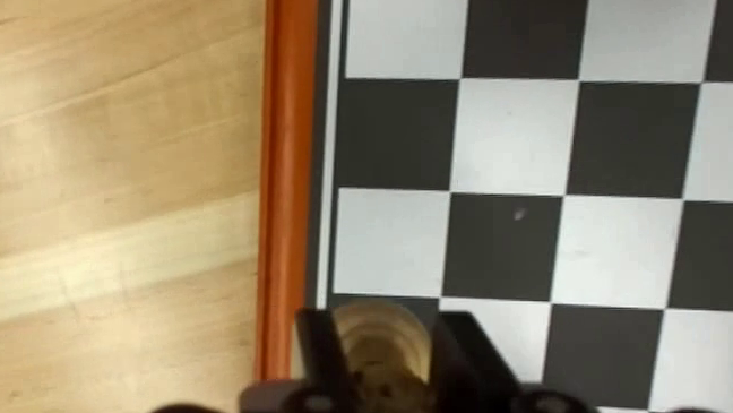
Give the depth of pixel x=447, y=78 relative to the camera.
30.2 cm

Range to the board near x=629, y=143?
30.6 cm

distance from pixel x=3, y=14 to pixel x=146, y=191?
8.9 cm

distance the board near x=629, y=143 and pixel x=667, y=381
8.9 cm

